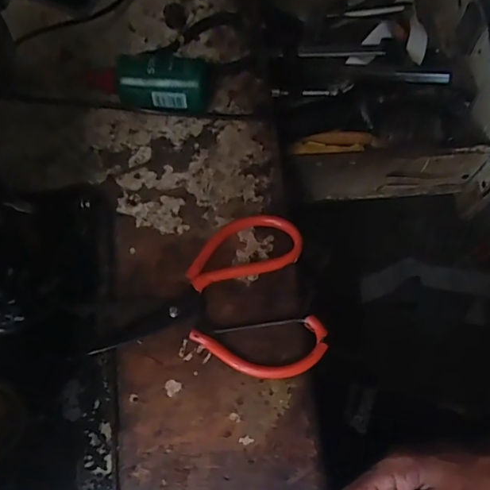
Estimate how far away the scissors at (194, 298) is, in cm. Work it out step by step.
Opposite edges: (89, 348), (327, 347)
Real size parallel to the image plane ≈ 19.1 cm
Size in pixels = √((327 - 89)² + (348 - 347)²) = 238 px
Focal length ≈ 470 px
Depth = focal length × real size / size in pixels = 470 × 19.1 / 238 = 37.7 cm
